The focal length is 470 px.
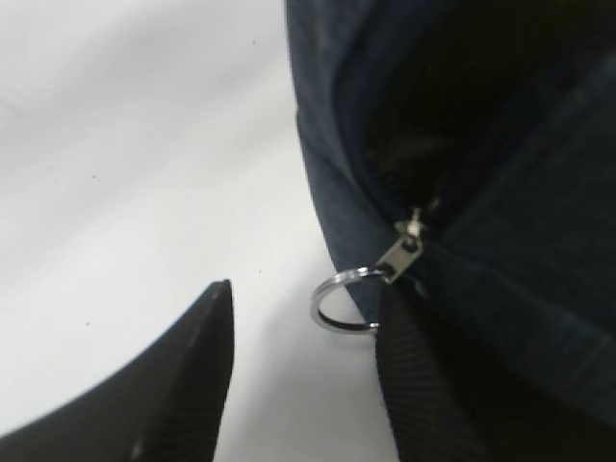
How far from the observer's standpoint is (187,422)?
7.8 cm

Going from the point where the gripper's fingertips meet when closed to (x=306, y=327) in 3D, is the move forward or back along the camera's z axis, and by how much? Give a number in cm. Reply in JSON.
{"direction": "forward", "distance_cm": 6.6}

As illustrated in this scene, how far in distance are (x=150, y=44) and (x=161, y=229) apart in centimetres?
15.0

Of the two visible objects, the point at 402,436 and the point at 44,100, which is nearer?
the point at 402,436

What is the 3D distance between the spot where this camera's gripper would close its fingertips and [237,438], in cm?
7.2

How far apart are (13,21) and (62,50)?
58 mm

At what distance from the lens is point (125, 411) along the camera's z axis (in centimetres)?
6.7

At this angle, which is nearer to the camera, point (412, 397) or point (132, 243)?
point (412, 397)

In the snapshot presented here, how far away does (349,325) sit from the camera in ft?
0.601

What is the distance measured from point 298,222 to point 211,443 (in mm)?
129

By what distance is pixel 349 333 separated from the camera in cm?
18.2

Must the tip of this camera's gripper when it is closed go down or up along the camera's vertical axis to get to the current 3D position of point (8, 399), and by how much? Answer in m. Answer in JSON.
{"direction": "down", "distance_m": 0.045}

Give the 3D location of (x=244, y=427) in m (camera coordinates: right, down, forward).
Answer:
(-0.023, 0.075, 0.166)

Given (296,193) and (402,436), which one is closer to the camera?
(402,436)

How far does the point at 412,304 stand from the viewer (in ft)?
0.333

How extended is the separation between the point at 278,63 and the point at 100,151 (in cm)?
11.5

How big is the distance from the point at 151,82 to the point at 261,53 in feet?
0.227

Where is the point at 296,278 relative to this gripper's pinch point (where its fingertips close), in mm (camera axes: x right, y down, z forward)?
(-4, 2, 80)

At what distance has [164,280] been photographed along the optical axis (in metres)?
0.206

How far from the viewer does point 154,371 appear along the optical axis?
0.078 meters

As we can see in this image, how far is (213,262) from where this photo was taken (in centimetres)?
20.9

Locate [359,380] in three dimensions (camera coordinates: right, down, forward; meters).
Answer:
(0.018, 0.061, 0.173)

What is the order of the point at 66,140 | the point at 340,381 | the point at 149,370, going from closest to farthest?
the point at 149,370 < the point at 340,381 < the point at 66,140

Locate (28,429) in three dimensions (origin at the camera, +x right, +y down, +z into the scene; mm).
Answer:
(-37, 28, 62)

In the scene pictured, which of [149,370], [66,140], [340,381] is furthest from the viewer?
[66,140]

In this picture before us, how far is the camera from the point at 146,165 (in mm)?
248
